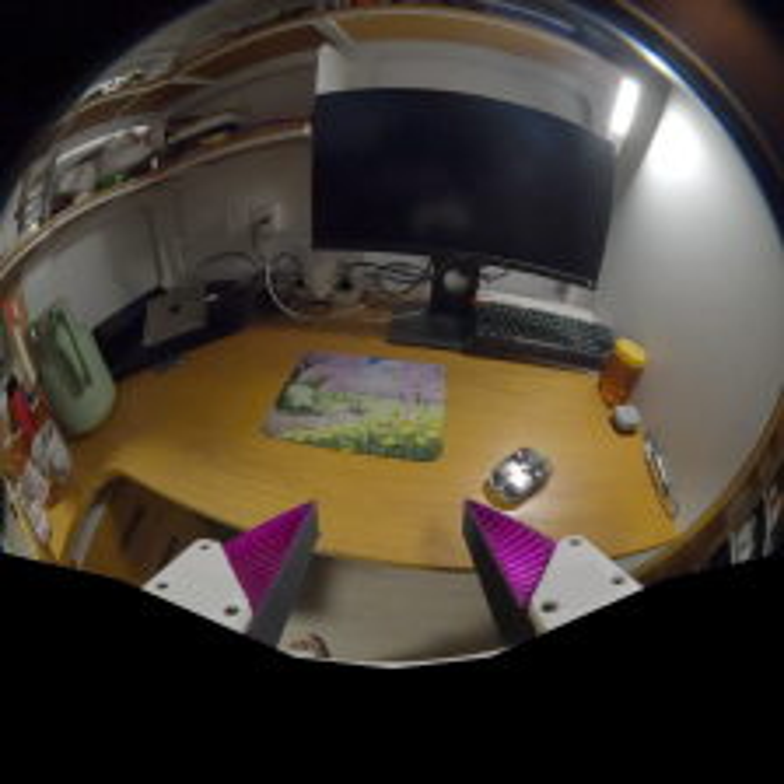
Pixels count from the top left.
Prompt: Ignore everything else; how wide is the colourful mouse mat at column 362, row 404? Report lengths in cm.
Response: about 26.0 centimetres

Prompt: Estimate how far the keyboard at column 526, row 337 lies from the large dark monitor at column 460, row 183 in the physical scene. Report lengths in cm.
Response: about 32.0 centimetres

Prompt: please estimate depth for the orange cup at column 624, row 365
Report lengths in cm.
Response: about 44.9 centimetres

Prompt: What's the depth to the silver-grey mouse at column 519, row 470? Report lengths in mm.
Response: about 356 millimetres

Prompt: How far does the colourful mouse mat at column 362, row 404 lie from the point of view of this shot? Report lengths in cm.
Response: about 47.6 centimetres

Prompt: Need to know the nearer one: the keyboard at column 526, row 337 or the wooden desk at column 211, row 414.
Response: the wooden desk

